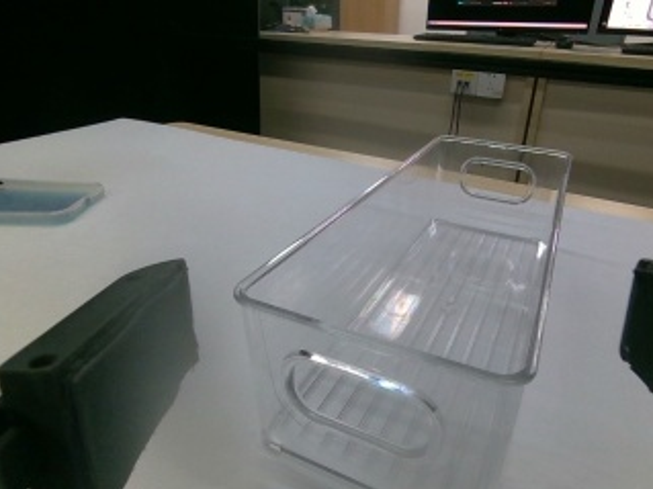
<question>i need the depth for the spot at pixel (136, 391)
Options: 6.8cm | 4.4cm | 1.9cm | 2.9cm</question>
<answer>6.8cm</answer>
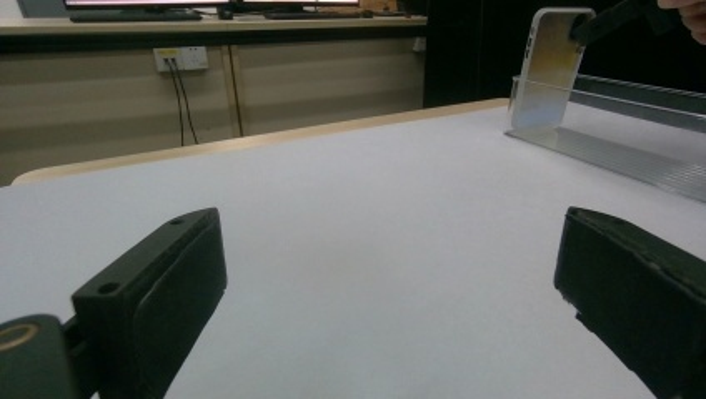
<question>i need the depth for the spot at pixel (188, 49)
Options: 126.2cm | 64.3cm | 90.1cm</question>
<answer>126.2cm</answer>
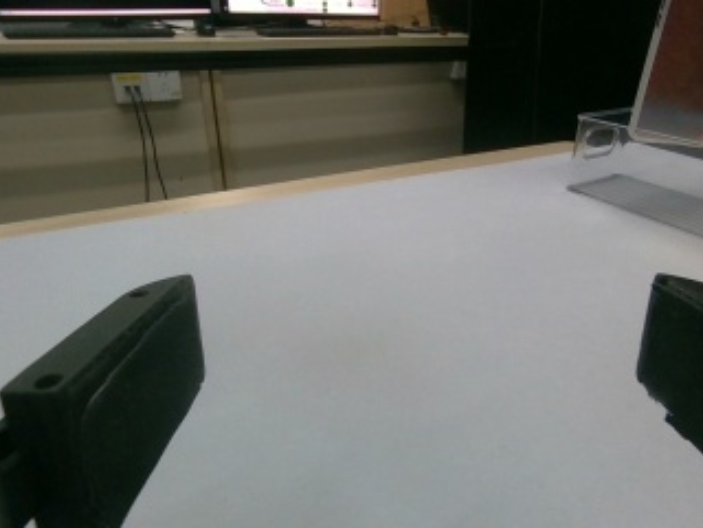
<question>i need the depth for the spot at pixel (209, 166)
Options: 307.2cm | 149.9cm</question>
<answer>149.9cm</answer>
